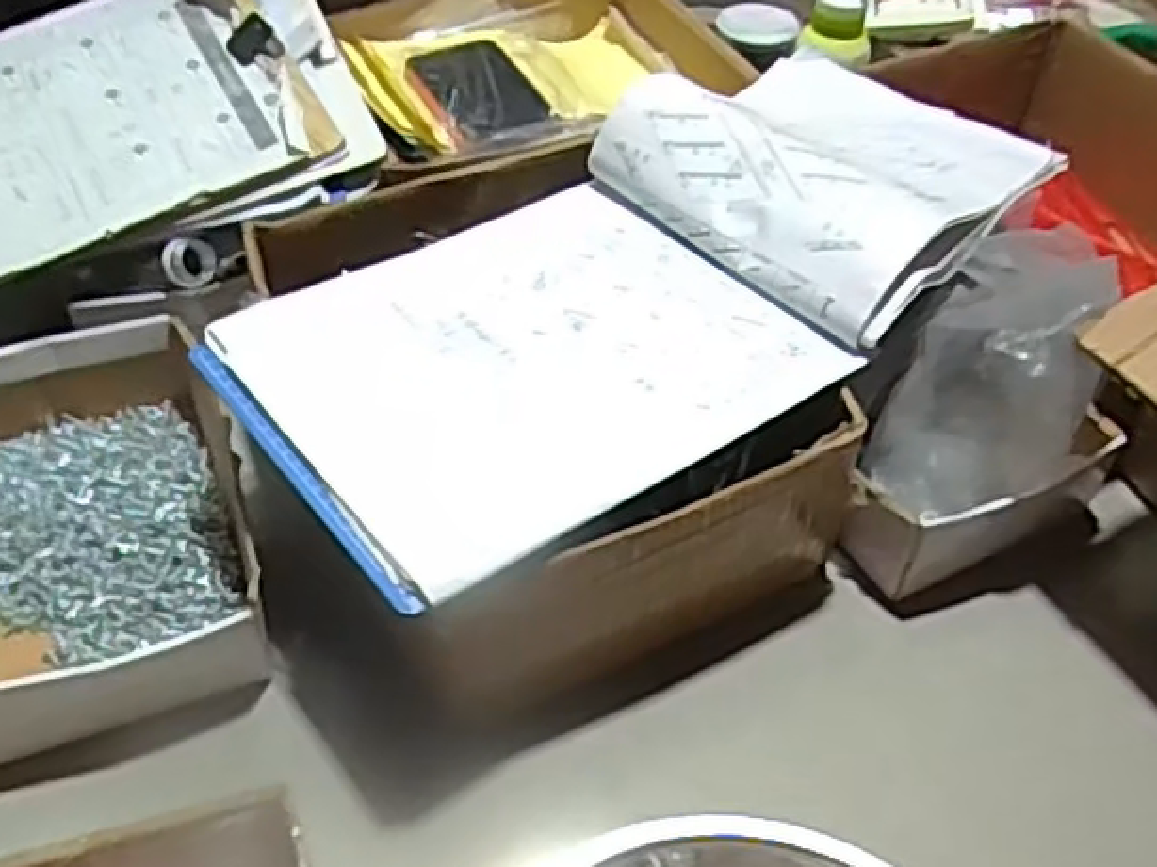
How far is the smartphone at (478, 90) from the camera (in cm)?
85.4
